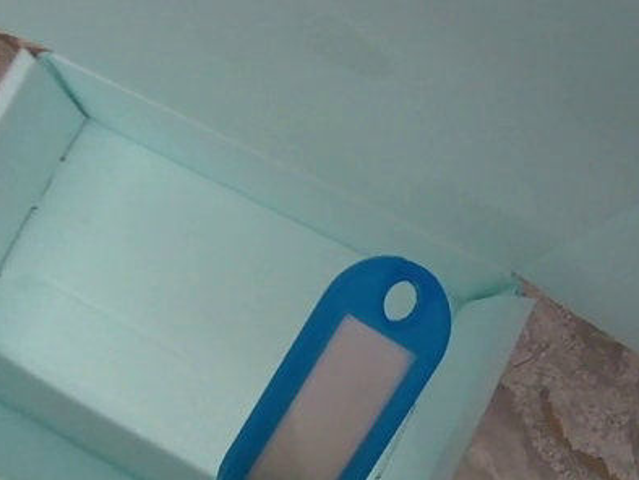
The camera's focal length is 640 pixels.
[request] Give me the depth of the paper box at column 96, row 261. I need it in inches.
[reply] Approximately 8 inches
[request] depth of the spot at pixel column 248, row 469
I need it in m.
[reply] Approximately 0.09 metres
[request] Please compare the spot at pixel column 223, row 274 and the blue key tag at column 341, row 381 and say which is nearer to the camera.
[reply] The blue key tag at column 341, row 381
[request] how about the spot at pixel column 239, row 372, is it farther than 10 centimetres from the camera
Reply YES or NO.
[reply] YES
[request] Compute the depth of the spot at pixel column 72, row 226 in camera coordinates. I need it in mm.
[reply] Approximately 207 millimetres
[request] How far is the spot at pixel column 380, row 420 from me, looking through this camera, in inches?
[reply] Approximately 4 inches
